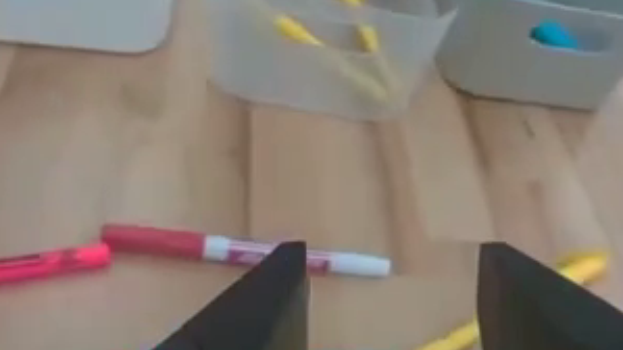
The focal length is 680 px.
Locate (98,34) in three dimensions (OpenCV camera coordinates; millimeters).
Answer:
(-124, -83, 398)

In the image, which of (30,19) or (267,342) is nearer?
(267,342)

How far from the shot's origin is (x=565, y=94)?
45.3cm

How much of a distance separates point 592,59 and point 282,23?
20.9 centimetres

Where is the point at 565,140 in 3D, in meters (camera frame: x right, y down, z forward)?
(0.168, -0.023, 0.441)

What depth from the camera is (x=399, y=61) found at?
379 millimetres

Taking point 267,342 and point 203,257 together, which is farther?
point 203,257

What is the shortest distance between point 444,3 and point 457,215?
151 mm

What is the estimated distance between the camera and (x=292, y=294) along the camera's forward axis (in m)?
0.085

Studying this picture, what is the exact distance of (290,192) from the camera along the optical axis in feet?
1.187

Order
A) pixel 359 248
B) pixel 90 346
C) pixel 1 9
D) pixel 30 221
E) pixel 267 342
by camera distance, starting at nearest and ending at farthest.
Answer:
1. pixel 267 342
2. pixel 90 346
3. pixel 30 221
4. pixel 359 248
5. pixel 1 9

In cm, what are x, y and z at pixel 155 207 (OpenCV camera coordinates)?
(-7.7, 1.6, 33.6)

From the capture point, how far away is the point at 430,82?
17.92 inches

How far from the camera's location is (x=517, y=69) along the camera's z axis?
435 millimetres

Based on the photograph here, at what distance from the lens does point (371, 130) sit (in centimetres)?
40.9

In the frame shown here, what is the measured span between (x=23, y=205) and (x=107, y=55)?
4.88 inches

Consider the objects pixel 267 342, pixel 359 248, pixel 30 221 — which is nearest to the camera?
pixel 267 342

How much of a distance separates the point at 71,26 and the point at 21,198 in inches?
4.61

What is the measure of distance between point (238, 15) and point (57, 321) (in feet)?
0.583

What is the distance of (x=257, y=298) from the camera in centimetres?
8.2

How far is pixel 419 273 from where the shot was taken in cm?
34.0

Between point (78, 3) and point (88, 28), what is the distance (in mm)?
18

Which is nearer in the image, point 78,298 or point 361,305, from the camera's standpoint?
point 78,298
